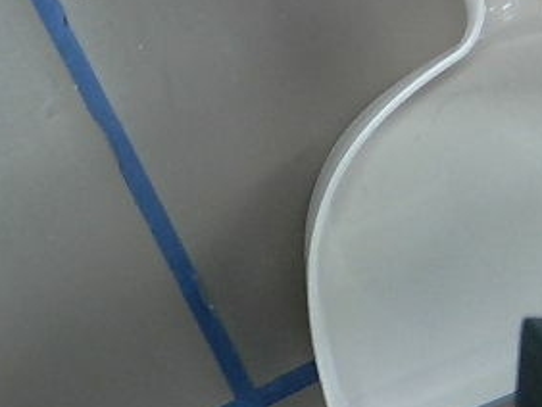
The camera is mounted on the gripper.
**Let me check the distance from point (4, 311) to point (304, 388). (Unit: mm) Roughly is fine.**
138 millimeters

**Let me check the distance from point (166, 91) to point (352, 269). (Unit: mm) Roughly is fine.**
115 millimeters

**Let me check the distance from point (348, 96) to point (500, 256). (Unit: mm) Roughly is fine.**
98 millimeters

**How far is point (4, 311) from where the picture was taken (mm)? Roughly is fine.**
395 millimeters

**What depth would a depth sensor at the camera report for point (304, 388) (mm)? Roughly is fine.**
419 millimeters

